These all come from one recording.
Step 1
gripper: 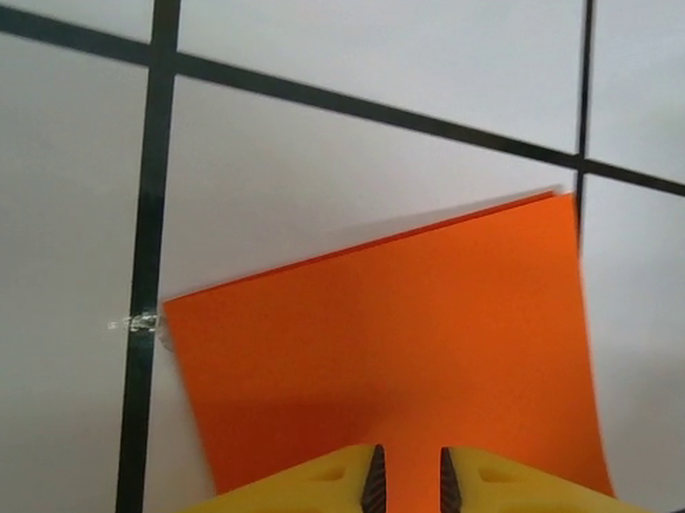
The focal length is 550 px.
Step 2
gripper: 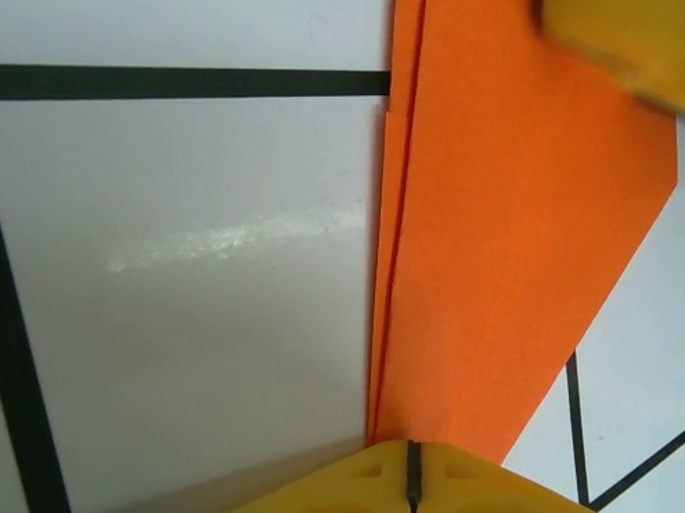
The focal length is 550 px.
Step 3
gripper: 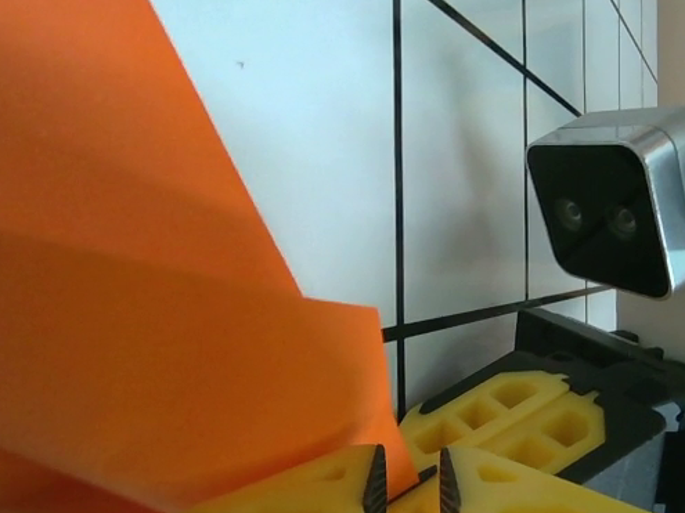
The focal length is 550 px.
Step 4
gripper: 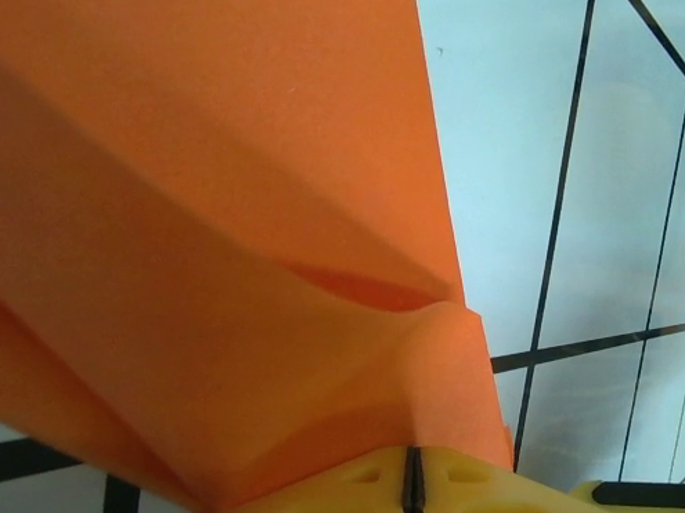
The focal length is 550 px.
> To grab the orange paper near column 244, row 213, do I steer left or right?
Left.
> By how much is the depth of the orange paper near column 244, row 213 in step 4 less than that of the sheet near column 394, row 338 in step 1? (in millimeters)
46 mm.
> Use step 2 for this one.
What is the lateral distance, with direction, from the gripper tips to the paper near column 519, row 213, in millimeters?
Right by 22 mm.
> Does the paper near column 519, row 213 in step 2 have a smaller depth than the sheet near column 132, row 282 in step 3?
No.
